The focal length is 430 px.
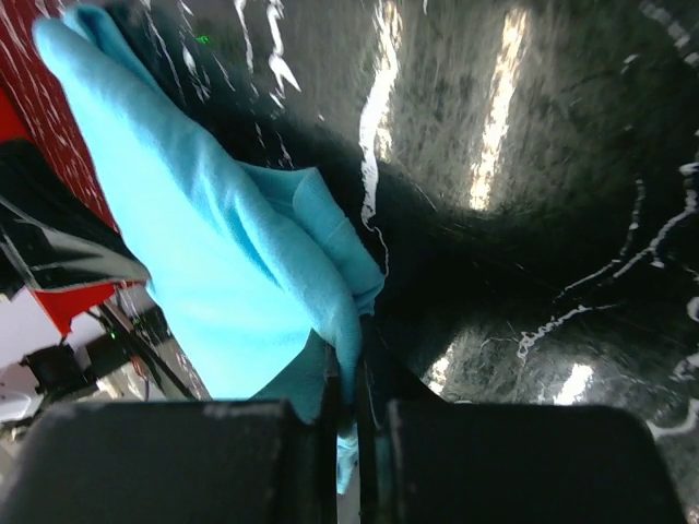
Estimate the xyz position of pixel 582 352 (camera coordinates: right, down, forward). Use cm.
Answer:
(5.5, 2.0, 10.1)

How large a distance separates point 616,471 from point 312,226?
113 mm

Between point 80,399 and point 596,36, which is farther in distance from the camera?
point 80,399

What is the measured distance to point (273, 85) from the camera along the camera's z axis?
13.4 centimetres

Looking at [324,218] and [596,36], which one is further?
[324,218]

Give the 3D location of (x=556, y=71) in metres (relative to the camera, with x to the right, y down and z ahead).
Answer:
(0.037, -0.035, 0.077)

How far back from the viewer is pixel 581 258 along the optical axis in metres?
0.090

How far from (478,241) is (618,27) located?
0.052 metres

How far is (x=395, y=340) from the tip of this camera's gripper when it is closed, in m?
0.019

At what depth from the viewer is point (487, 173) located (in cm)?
9.7

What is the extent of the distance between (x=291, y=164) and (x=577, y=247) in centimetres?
9.5

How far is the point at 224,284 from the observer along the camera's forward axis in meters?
0.192

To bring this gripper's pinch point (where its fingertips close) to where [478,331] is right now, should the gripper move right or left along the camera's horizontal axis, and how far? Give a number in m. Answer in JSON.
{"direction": "right", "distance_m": 0.038}

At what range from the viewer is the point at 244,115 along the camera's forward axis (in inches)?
6.05

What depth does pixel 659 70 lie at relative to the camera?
0.218ft

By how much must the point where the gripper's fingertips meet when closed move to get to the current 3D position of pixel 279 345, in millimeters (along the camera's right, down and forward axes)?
(-30, 14, 30)

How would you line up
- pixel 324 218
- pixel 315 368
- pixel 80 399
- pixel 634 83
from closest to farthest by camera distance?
pixel 634 83 → pixel 315 368 → pixel 324 218 → pixel 80 399

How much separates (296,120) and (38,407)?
66.1cm

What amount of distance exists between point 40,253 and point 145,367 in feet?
1.333

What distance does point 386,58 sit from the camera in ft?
0.330

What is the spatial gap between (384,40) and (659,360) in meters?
0.093

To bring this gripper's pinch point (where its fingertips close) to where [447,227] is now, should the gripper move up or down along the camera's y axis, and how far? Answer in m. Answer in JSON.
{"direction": "up", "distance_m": 0.030}

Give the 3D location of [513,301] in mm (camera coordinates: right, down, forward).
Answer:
(41, 9, 109)

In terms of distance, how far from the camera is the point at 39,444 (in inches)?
1.26

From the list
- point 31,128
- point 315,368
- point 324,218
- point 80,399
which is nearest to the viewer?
point 315,368

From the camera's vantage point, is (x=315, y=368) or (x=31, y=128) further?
(x=31, y=128)

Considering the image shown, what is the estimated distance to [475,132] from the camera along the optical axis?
0.094 m
